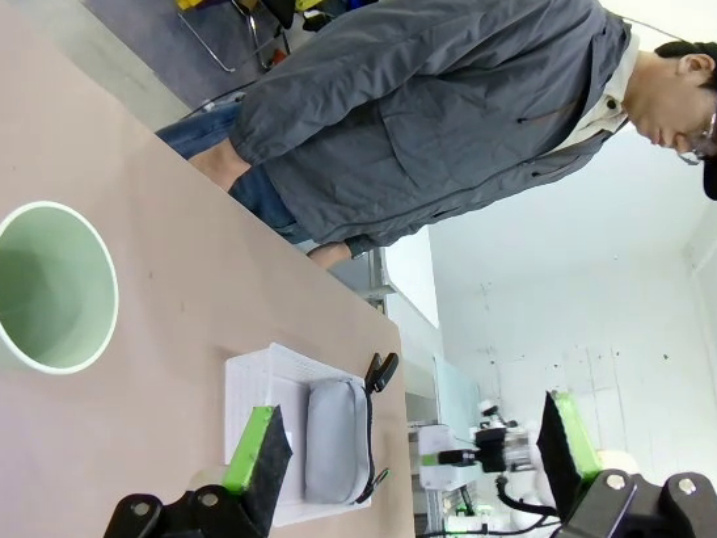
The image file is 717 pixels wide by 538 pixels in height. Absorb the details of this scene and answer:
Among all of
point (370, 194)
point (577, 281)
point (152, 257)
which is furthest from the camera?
point (577, 281)

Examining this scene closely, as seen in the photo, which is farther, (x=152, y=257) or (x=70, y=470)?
(x=152, y=257)

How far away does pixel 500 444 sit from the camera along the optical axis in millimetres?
883

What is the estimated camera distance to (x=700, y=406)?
2.612 meters

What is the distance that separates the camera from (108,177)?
44.4 centimetres

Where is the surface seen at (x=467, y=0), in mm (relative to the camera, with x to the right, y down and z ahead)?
(138, -348, 536)

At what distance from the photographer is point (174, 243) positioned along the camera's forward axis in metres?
0.529

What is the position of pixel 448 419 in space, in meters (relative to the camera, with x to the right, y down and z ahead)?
(0.403, 0.676, 2.038)

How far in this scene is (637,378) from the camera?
2.901 metres

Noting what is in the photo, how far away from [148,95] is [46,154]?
145.6cm

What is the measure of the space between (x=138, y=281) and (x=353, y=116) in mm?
405

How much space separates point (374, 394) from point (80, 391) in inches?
27.78

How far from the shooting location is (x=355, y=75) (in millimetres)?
571

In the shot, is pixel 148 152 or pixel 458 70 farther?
pixel 458 70

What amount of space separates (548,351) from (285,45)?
2.786m

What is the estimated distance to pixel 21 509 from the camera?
0.273 metres

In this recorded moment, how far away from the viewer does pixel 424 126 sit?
665mm

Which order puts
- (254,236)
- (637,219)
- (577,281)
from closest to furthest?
(254,236)
(637,219)
(577,281)

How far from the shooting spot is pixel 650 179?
257.2 cm

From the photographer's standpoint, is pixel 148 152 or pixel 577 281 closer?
pixel 148 152

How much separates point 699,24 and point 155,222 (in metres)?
2.922

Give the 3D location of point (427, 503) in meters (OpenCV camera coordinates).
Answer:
(0.295, 1.022, 1.886)

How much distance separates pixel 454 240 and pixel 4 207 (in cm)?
322.1
